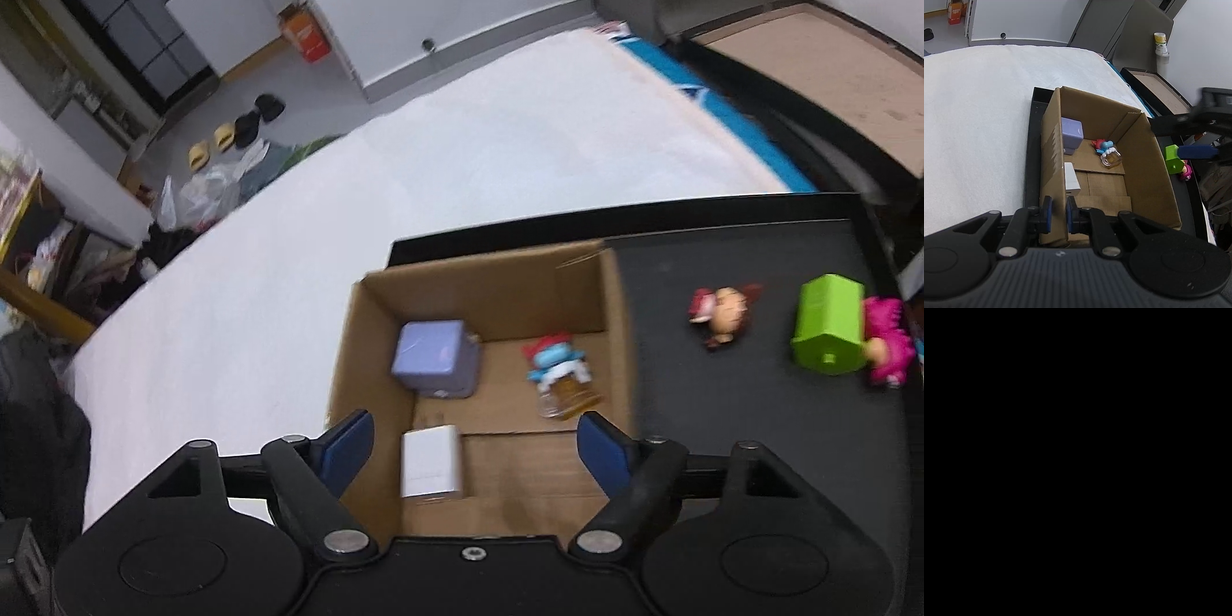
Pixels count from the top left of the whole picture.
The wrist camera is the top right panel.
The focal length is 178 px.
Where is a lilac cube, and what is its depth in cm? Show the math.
Pixel: (1071, 135)
Edge pixels: (1071, 119), (1074, 151)
Size in the image = sqrt((1074 - 1071)**2 + (151 - 119)**2) = 32 px
Physical size ~ 5.0 cm
Depth = focal length * physical size / size in the image = 178 * 5.0 / 32 = 27.8 cm
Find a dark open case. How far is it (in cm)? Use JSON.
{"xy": [1156, 85], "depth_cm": 74.2}
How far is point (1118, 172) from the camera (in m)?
0.299
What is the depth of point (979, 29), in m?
0.989
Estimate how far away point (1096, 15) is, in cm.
108.3
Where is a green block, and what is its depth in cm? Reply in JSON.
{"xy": [1173, 160], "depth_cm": 34.2}
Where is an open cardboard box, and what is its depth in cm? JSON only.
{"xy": [1145, 165], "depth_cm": 25.6}
